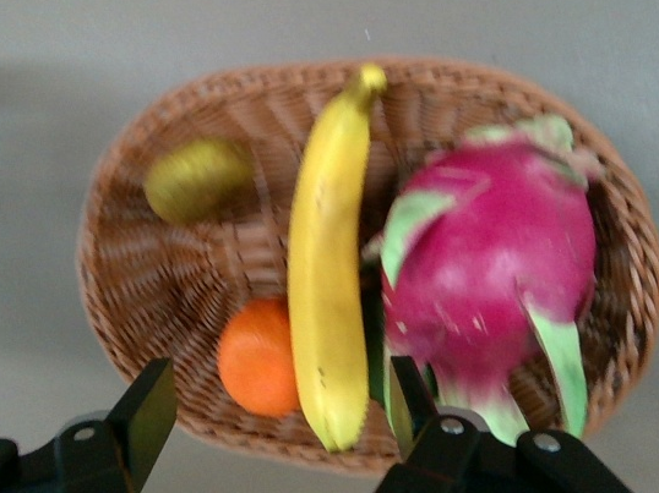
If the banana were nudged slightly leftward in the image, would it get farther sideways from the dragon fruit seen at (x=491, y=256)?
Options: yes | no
yes
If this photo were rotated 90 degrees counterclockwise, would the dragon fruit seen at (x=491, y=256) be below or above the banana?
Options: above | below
above
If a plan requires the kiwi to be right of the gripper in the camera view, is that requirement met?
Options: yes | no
no
